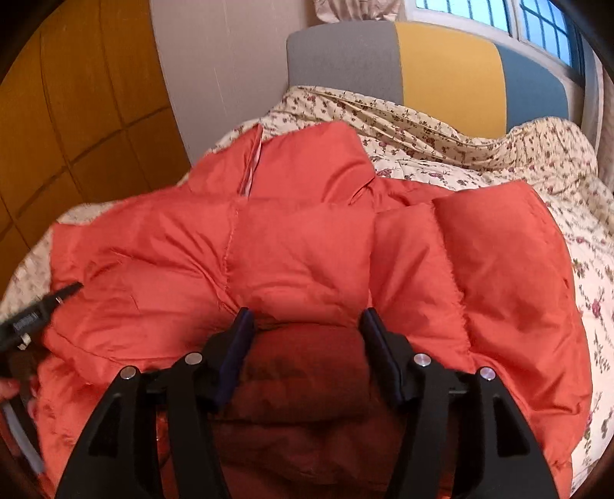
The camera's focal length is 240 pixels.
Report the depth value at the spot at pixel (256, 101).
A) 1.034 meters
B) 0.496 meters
A
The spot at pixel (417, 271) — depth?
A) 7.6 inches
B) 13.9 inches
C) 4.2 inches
C
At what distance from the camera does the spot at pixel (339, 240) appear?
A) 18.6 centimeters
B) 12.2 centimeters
B
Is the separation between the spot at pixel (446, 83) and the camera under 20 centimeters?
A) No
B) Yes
A
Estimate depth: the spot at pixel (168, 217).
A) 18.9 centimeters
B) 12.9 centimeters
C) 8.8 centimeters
B
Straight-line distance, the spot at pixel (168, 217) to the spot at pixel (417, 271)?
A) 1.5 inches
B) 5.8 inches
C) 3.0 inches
B
